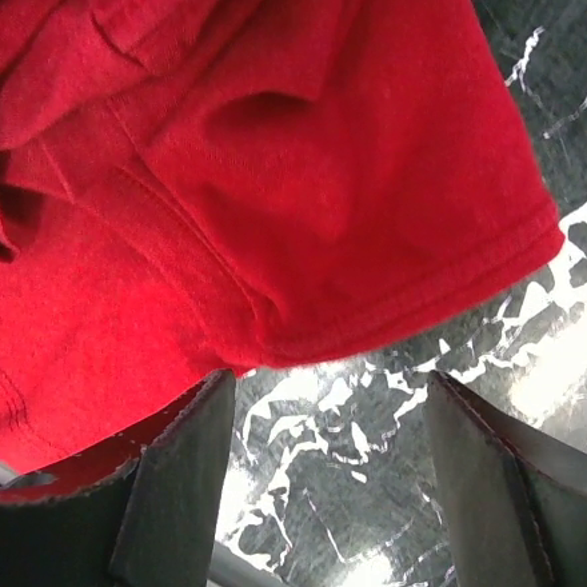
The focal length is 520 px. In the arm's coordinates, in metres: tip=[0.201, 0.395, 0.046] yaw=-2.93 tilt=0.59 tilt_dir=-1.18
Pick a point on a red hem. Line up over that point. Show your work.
Red hem: at (251, 343)
Going straight down, the gripper lands at: (332, 366)
Offset right in the picture ≈ -0.028 m
Offset up in the picture ≈ 0.003 m
Picture right, in the arm's axes = (cos(yaw), sin(yaw)) = (cos(-2.93), sin(-2.93)) = (-0.978, -0.210)
Picture up, in the arm's axes = (-sin(yaw), cos(yaw)) = (0.210, -0.978)
Move = offset right × picture right + offset up × picture up = -0.028 × (-0.978, -0.210) + 0.003 × (0.210, -0.978) = (0.028, 0.003) m
New position = tip + move = (0.201, 0.395) + (0.028, 0.003) = (0.229, 0.398) m
Length of the move = √(0.028² + 0.003²) = 0.028 m
Lined up before the move (within 0.02 m)? 0.028 ≥ 0.02, so no
